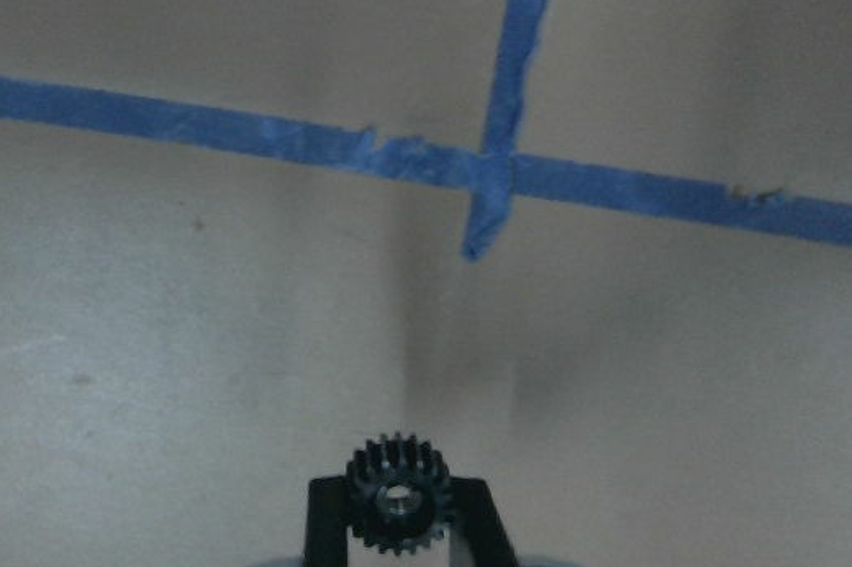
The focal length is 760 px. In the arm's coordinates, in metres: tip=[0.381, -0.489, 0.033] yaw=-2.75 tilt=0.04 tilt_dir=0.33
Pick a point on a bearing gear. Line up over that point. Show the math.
Bearing gear: at (390, 492)
Spot straight below the gripper: (396, 526)
Offset right in the picture: about -0.001 m
Offset up in the picture: about 0.008 m
Picture right, in the arm's axes = (cos(yaw), sin(yaw)) = (cos(-2.75), sin(-2.75)) = (-0.924, -0.382)
Picture up, in the arm's axes = (-sin(yaw), cos(yaw)) = (0.382, -0.924)
Move = offset right * picture right + offset up * picture up = -0.001 * (-0.924, -0.382) + 0.008 * (0.382, -0.924) = (0.004, -0.007) m
Target = tip + move = (0.381, -0.489) + (0.004, -0.007) = (0.385, -0.496) m
Distance to move = sqrt(0.004^2 + (-0.007)^2) = 0.008 m
Lined up to begin with (within 0.02 m)? 0.008 < 0.02, so yes
